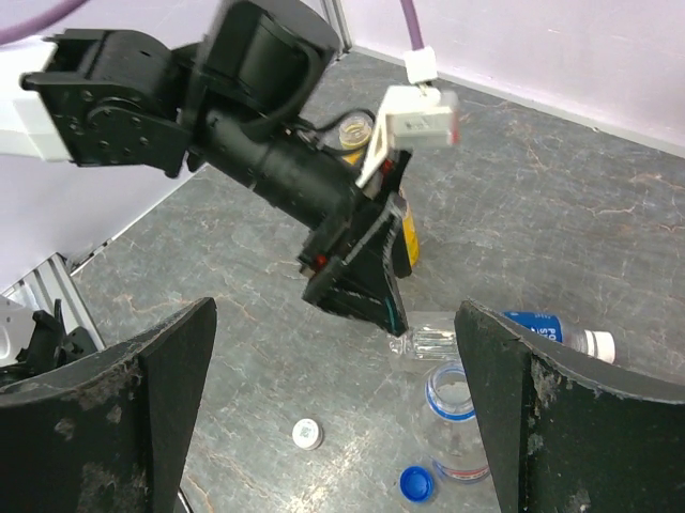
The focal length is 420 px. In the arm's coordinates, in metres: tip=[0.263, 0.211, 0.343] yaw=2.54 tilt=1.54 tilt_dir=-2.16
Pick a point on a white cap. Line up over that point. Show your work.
White cap: at (603, 344)
Spot straight below the gripper: (429, 472)
Error right in the image: about 0.176 m
Error up in the image: about 0.090 m
Image right, in the arm's axes = (cos(yaw), sin(yaw)) = (cos(2.54), sin(2.54)) = (-0.824, 0.566)
Image up, in the arm's axes = (-sin(yaw), cos(yaw)) = (-0.566, -0.824)
Move = error right * image right + error up * image up = 0.176 * (-0.824, 0.566) + 0.090 * (-0.566, -0.824) = (-0.196, 0.025) m
New position = tip + move = (0.263, 0.211) + (-0.196, 0.025) = (0.067, 0.236) m
Length of the move = sqrt((-0.196)^2 + 0.025^2) = 0.198 m
Already lined up (within 0.02 m)? 0.198 >= 0.02, so no
